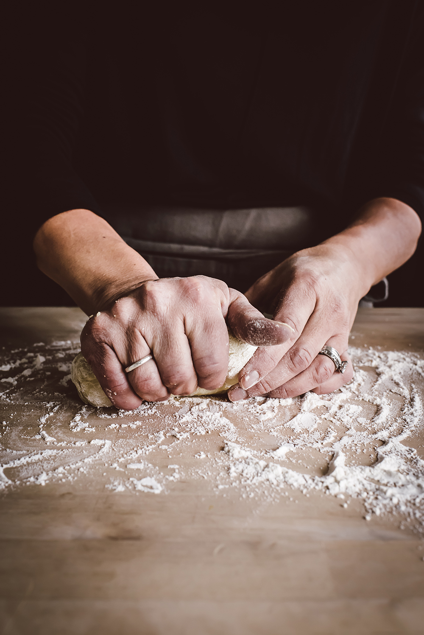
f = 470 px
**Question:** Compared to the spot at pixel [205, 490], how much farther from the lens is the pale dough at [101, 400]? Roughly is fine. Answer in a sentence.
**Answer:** The pale dough at [101, 400] sits 106 mm further back.

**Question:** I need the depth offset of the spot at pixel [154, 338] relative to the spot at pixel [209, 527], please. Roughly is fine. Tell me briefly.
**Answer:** by 88 mm

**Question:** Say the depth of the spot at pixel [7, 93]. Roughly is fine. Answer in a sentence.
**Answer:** It's 660 mm away.

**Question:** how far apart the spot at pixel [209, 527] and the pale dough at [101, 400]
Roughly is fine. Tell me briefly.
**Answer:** Somewhere around 190 mm.

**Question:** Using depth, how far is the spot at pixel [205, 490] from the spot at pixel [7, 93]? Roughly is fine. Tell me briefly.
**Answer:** Estimated: 608 mm.

